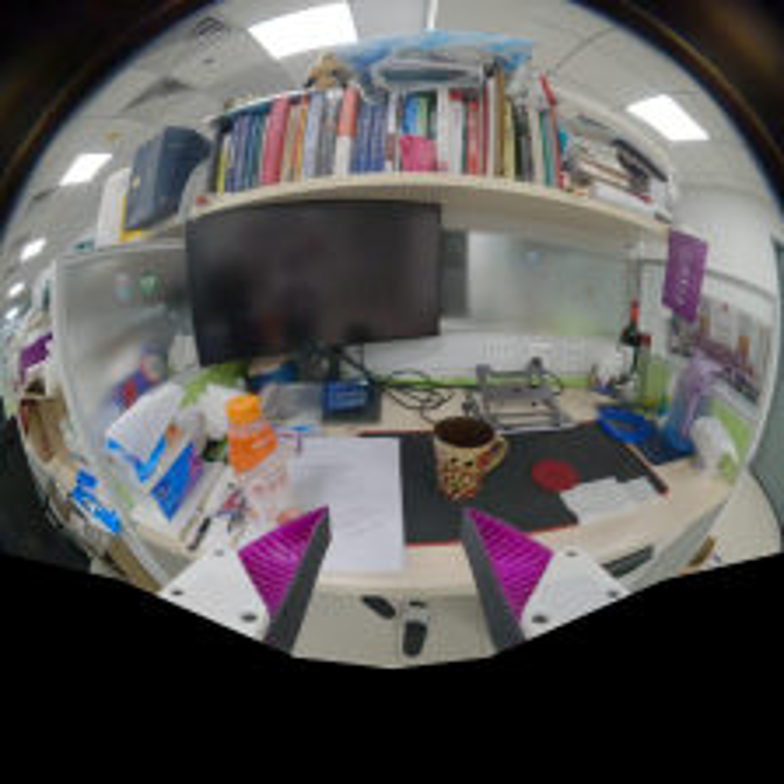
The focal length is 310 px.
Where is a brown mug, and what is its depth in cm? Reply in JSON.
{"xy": [467, 453], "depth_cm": 42.1}
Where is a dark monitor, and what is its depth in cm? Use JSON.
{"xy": [320, 278], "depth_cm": 62.7}
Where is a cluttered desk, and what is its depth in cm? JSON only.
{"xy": [425, 558], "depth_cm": 37.3}
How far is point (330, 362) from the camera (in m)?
0.79
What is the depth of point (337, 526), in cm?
41.4
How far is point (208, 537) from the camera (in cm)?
37.8
